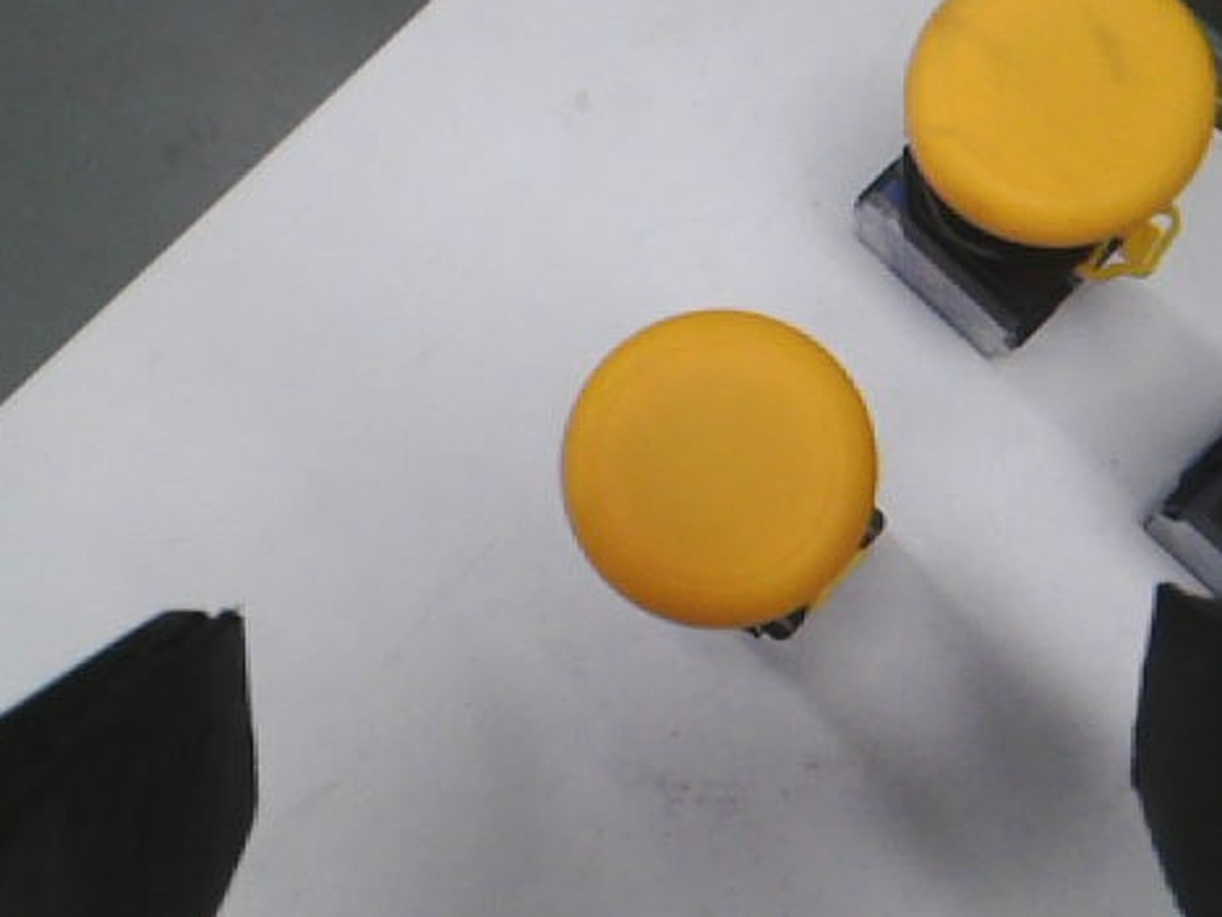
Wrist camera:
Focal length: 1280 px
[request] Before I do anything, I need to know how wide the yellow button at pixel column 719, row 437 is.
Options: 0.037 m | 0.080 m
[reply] 0.037 m
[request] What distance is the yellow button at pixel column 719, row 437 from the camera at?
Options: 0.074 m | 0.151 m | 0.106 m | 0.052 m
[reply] 0.151 m
